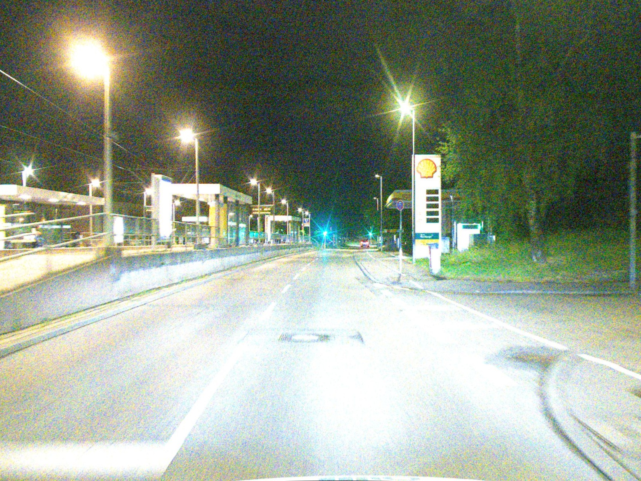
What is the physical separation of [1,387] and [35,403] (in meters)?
0.85

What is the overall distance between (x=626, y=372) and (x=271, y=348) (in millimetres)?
4426

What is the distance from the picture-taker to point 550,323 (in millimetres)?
11500

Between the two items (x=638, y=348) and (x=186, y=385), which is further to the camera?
(x=638, y=348)

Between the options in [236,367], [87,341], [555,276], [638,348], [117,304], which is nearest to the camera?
[236,367]

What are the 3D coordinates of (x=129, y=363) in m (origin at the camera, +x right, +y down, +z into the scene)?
(-2.26, 1.38, 7.71)

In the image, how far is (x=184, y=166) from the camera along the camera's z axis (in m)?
40.9

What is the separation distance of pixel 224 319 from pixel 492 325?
488 centimetres

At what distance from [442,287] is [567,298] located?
510 cm

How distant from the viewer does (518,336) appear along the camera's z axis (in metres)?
10.1

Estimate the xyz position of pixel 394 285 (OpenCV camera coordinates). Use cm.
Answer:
(249, 144, 2180)

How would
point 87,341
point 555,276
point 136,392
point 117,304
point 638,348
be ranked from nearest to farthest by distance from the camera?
point 136,392 → point 638,348 → point 87,341 → point 117,304 → point 555,276

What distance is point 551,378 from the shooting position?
22.1ft

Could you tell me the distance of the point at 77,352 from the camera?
8.45 metres

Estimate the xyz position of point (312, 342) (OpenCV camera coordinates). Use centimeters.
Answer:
(-12, 141, 939)

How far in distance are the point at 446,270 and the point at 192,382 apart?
61.1 ft

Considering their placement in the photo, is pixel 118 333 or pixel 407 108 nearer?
pixel 118 333

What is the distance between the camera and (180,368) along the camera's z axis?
7.55 metres

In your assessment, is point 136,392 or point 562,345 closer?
point 136,392

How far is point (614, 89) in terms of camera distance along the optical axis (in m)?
22.4

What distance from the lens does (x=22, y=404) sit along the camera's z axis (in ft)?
19.1

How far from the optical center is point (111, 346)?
29.5 feet

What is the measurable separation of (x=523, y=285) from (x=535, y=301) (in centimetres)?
394
